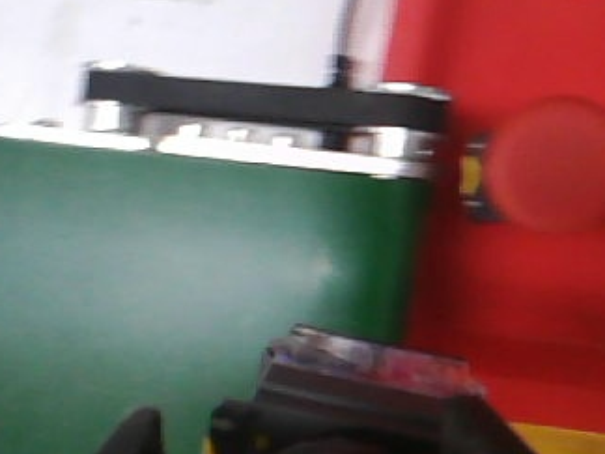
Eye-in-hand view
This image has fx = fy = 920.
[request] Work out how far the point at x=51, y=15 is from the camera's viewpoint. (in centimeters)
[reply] 34.2 centimetres
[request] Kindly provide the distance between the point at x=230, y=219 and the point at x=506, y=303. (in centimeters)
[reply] 11.3 centimetres
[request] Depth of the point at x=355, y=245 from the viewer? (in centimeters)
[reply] 26.1 centimetres
